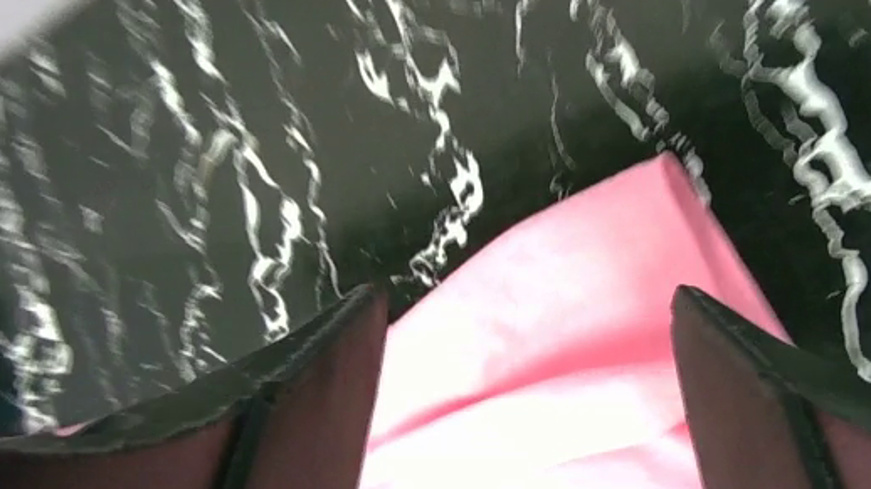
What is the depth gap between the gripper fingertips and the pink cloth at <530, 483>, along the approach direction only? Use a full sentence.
To be level with the pink cloth at <530, 483>, the gripper must still advance 18 mm.

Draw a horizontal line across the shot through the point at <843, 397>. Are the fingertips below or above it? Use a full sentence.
In the shot, the fingertips are above the point at <843, 397>.

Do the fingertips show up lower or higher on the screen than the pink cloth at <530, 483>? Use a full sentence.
The fingertips are higher in the shot.

